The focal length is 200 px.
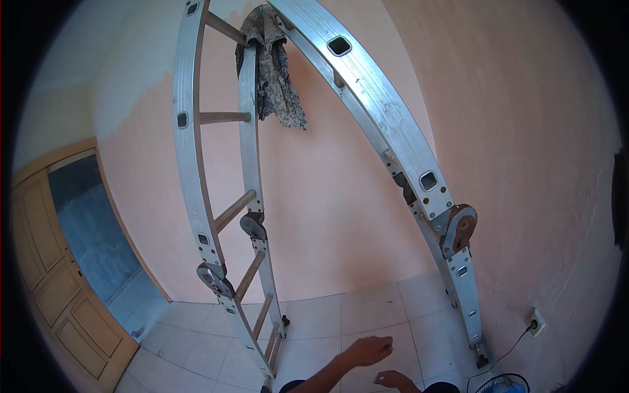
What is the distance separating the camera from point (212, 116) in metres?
0.382

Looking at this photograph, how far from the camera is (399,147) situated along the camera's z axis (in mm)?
300

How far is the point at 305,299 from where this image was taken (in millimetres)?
1301

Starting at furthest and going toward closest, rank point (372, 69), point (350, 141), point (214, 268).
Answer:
point (350, 141)
point (214, 268)
point (372, 69)

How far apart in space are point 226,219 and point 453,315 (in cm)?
118.6

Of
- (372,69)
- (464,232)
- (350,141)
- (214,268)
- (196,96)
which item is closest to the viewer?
(372,69)

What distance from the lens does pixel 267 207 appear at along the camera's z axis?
3.452 feet

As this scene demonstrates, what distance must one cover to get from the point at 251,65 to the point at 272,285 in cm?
89.8

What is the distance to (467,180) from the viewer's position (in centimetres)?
67.8

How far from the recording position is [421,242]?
110.7 centimetres

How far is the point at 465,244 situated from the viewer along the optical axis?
0.351 m

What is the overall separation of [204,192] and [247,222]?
0.382 meters

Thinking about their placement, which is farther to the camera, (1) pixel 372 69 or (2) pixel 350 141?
(2) pixel 350 141

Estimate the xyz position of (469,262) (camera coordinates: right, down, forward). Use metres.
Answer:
(0.356, 0.152, 0.366)

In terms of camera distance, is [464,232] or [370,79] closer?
[370,79]

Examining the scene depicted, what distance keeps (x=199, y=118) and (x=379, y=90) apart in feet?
1.104

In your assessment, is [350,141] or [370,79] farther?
[350,141]

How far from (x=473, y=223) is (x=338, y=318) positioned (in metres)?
1.039

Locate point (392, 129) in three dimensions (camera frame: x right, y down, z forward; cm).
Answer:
(11.5, -11.0, 29.0)

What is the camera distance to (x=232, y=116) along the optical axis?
474 mm

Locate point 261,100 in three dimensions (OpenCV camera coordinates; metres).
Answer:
(-0.197, -0.333, 0.599)

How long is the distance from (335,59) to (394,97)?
11.0 cm

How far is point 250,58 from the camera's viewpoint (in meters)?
0.511
